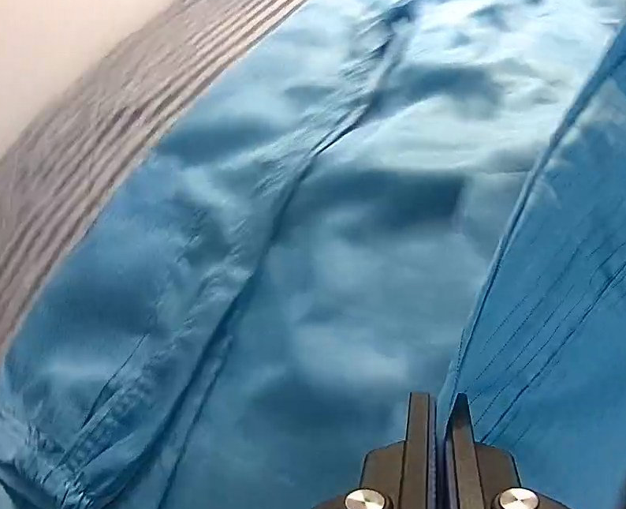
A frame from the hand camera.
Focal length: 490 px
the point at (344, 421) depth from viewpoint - 20.8 cm
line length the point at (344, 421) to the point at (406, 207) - 12.5 cm
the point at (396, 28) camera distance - 40.0 cm
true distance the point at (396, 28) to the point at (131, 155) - 26.1 cm
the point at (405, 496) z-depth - 7.9 cm
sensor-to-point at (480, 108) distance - 30.9 cm
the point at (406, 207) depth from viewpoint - 27.0 cm
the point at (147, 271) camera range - 28.2 cm
